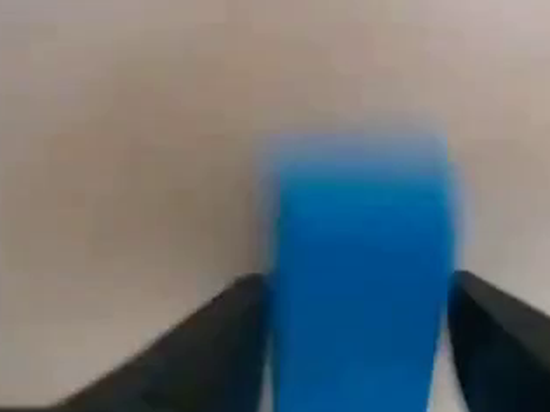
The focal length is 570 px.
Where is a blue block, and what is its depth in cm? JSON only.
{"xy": [364, 195], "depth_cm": 8.3}
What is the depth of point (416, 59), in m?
0.10
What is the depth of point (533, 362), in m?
0.07
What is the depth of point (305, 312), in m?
0.09
